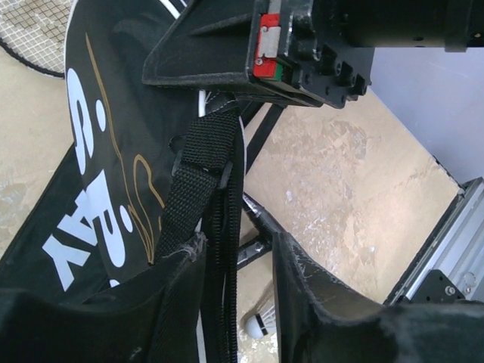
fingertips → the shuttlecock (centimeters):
27.5
